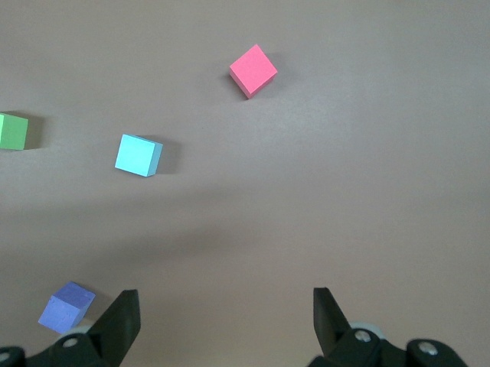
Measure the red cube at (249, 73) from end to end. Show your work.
Real span ≈ 6.7 cm
Edges: (237, 84), (268, 58)
Apparent span = sqrt((268 - 237)^2 + (84 - 58)^2) = 40 px
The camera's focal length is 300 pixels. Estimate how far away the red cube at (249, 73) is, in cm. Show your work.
Depth = focal length * real span / apparent span = 300 * 6.7 / 40 = 50.2 cm
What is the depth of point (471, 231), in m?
0.600
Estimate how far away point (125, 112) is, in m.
0.565
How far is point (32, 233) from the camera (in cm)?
59.1
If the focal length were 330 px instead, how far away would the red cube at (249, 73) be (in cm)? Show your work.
Depth = focal length * real span / apparent span = 330 * 6.7 / 40 = 55.3 cm
